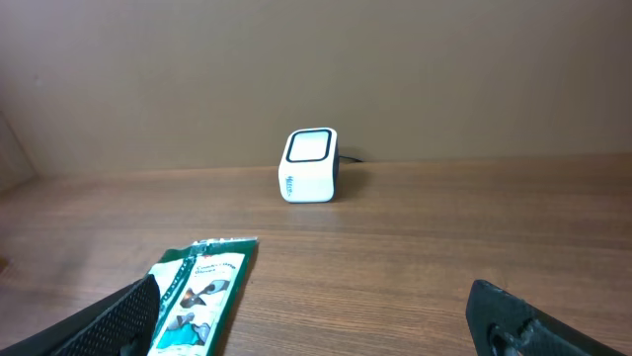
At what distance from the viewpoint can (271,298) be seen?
1.136ft

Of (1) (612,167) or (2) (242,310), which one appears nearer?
(2) (242,310)

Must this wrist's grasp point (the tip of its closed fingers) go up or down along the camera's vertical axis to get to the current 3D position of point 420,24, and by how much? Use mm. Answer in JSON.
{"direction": "up", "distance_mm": 274}

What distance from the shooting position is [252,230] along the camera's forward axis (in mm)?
471

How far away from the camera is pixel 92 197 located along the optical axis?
27.27 inches

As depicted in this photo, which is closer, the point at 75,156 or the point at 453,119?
the point at 453,119

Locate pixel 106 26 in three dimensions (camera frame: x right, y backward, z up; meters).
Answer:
(-0.416, -0.637, 0.303)

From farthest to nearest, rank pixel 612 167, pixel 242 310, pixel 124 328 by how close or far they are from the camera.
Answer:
pixel 612 167, pixel 242 310, pixel 124 328

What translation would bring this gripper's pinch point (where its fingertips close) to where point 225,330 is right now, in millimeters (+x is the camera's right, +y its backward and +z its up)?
(-86, -220, -117)

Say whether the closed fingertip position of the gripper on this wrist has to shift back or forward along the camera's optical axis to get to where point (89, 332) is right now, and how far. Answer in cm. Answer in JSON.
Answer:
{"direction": "back", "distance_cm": 2.9}

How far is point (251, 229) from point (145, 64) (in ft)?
1.442

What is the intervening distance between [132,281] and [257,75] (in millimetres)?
402

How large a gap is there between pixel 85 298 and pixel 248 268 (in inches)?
8.07

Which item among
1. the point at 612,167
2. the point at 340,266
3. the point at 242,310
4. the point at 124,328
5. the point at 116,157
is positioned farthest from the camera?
the point at 116,157

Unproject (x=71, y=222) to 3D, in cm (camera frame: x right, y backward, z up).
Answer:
(-45.4, -59.6, -8.5)

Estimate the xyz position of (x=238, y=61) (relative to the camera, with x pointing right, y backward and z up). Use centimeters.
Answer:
(-14.1, -60.4, 21.7)

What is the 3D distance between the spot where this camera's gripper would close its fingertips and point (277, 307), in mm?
261

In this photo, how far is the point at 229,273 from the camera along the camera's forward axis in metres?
0.368

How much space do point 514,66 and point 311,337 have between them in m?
0.492

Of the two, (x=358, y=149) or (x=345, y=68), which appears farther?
(x=358, y=149)

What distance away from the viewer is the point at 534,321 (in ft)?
0.222

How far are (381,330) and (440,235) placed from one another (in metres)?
0.159

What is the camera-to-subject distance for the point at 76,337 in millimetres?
63

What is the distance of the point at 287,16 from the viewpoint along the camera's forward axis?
544 millimetres

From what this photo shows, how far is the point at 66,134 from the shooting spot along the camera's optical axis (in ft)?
2.650

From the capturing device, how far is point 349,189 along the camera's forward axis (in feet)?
1.782

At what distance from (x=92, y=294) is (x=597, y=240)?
59.5cm
